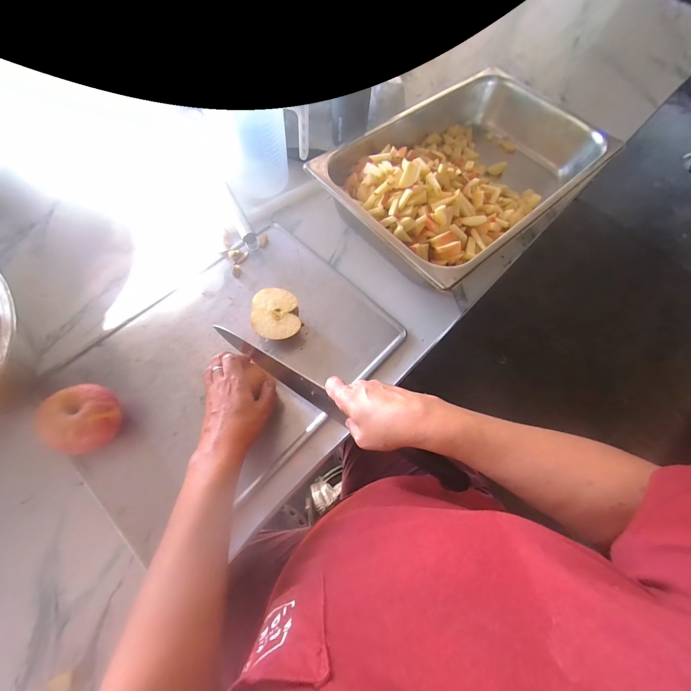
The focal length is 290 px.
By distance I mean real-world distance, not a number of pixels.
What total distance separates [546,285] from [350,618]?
1.621 metres

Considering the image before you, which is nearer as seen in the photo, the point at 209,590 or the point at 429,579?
the point at 429,579

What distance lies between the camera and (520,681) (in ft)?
0.425

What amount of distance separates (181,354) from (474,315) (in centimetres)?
139.8

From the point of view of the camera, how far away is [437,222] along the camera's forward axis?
1.473ft

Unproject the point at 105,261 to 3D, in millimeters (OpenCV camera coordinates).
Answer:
(-402, -141, 492)

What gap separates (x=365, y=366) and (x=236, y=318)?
0.219m

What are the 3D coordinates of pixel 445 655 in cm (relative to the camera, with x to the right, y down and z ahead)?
(5.0, 15.5, 14.7)

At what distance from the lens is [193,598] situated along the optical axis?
0.241 metres

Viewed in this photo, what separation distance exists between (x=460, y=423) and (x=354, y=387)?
11.3cm

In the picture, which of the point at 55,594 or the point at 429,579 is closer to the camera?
the point at 429,579

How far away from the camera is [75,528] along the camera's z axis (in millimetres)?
352

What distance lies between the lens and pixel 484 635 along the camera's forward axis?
0.146 metres

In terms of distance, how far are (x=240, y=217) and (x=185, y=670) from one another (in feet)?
1.898

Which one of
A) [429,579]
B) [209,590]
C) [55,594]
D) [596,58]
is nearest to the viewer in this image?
[429,579]

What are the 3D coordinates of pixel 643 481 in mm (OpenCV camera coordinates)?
(226, 103, 223)

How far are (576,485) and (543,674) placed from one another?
0.151m

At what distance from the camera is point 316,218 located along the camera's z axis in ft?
1.838

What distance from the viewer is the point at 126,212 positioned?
0.528 meters

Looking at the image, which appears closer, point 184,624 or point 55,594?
point 184,624

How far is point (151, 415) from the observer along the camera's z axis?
40.9 cm

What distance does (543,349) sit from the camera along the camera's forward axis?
56.74 inches

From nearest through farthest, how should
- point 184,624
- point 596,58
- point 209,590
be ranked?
1. point 184,624
2. point 209,590
3. point 596,58
